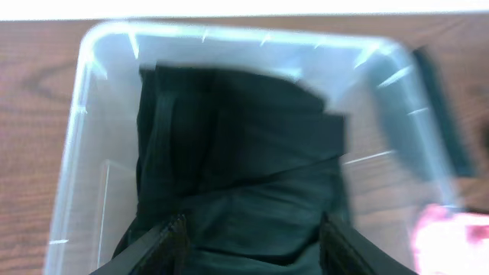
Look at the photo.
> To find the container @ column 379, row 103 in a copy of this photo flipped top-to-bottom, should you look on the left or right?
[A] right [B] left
[A]
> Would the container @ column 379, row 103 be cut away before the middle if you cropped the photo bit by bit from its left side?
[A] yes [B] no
[B]
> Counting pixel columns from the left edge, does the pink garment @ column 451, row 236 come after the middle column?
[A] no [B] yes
[B]
